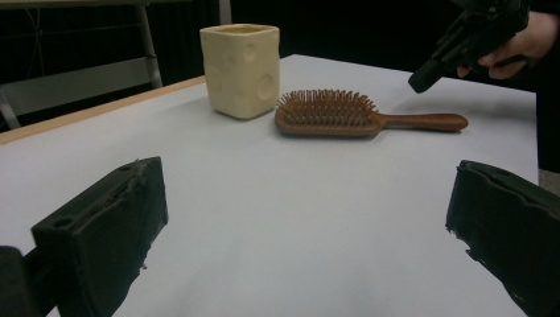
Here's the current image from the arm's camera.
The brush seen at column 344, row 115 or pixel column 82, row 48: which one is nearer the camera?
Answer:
the brush seen at column 344, row 115
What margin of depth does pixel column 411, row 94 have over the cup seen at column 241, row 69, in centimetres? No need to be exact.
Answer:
around 13 cm
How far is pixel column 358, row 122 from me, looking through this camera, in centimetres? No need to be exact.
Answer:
around 34 cm
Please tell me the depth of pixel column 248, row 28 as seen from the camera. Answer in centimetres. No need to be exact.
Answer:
around 40 cm
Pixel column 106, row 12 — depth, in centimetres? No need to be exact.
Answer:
around 167 cm
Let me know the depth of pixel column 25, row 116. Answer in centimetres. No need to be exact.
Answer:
around 149 cm
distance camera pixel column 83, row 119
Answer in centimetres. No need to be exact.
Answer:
around 40 cm
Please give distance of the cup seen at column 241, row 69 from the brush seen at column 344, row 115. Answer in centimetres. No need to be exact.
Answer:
around 14 cm
